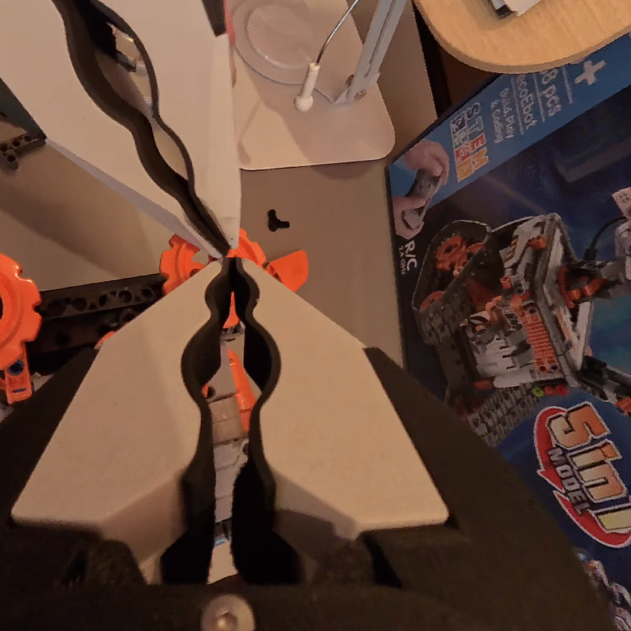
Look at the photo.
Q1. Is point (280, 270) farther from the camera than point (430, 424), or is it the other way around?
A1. Point (280, 270).

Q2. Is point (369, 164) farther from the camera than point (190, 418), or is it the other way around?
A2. Point (369, 164).

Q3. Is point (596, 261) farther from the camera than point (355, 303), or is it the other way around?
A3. Point (355, 303).

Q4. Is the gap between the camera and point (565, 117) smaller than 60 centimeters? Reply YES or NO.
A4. YES.

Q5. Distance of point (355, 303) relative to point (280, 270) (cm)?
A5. 6.7 centimeters.

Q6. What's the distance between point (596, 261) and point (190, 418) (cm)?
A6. 23.2 centimeters.

